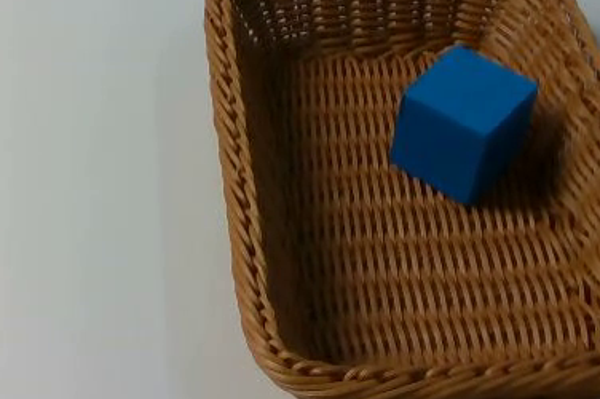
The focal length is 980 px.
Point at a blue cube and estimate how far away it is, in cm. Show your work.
Location: (465, 114)
Edges: (430, 184), (492, 60)
Span in pixels = √((492 − 430)² + (184 − 60)²) = 139 px
True span ≈ 7.1 cm
Distance from the camera = focal length × true span ÷ span in pixels = 980 × 7.1 ÷ 139 = 50.1 cm
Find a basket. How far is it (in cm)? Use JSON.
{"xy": [393, 302], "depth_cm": 47.7}
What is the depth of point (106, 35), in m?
0.634
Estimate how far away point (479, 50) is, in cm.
60.0
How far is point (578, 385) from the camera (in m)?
0.378
